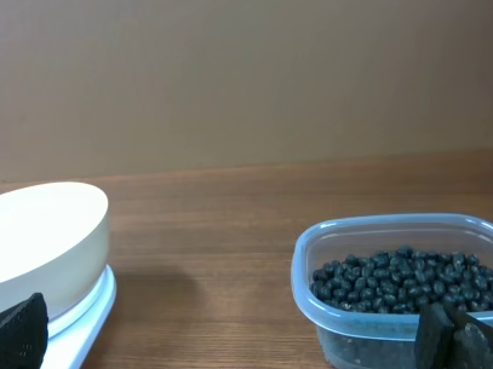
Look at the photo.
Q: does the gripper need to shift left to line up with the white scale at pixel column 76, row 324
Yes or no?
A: yes
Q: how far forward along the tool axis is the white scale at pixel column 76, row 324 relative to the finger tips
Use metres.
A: about 0.175 m
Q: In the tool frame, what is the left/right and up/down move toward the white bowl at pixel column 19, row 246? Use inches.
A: left: 8.8 in / down: 6.2 in
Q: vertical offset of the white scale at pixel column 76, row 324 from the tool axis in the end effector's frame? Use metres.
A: down: 0.179 m
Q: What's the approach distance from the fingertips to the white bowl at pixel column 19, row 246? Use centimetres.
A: about 26.0 cm
